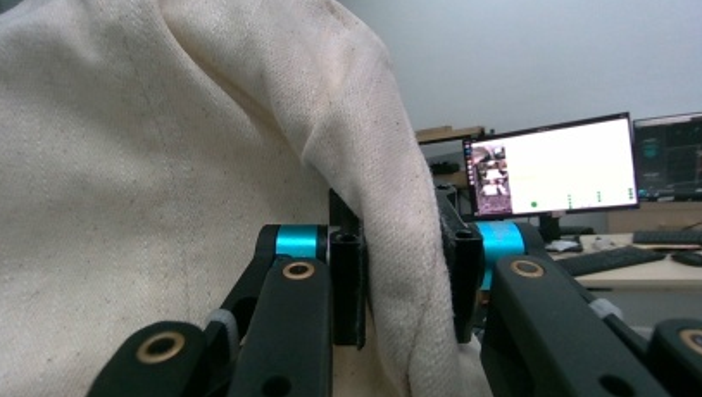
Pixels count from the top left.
Between the spot at pixel (376, 218) and the spot at pixel (504, 66), the lens is nearest to the spot at pixel (376, 218).
Out of the spot at pixel (658, 156) and the spot at pixel (506, 264), closest to the camera is the spot at pixel (506, 264).
The z-distance from the camera to the spot at pixel (414, 107) is 3.19 metres.
Depth-wise, of the spot at pixel (620, 264) and the spot at pixel (464, 183), the nearer is the spot at pixel (620, 264).
The distance of the spot at pixel (620, 264) from the spot at pixel (658, 156) is about 0.52 metres.
The distance of the spot at pixel (506, 264) from the spot at pixel (376, 218) is about 0.03 metres.
